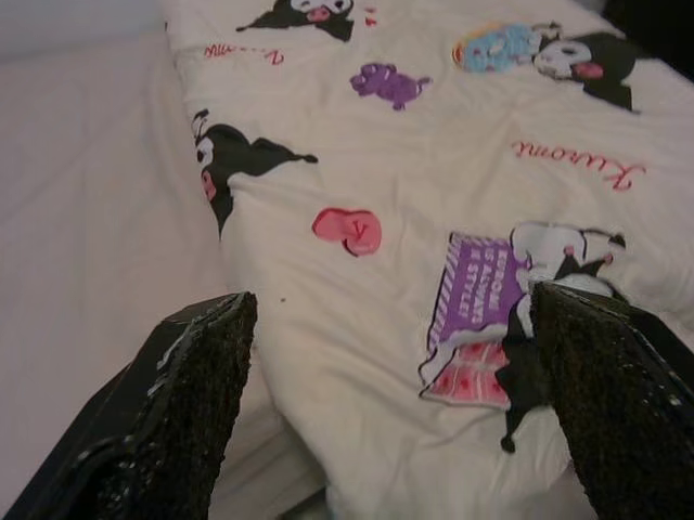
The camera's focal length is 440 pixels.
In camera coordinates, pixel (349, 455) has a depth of 35.2 cm.
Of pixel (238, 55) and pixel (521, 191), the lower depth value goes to pixel (521, 191).
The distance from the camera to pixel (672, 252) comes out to 43.9 cm.
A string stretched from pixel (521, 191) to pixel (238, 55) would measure 50.3 cm.
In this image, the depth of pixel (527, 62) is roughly 66.9 cm.
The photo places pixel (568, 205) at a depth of 47.8 cm.
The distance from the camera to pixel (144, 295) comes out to 52.5 cm.
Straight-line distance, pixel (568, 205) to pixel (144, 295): 48.9 cm.
